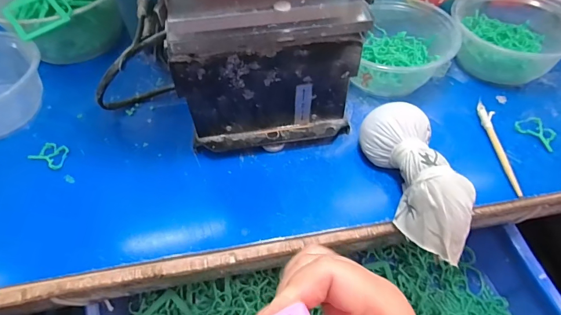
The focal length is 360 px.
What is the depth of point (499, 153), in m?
0.355
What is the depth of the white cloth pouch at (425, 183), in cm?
31.4
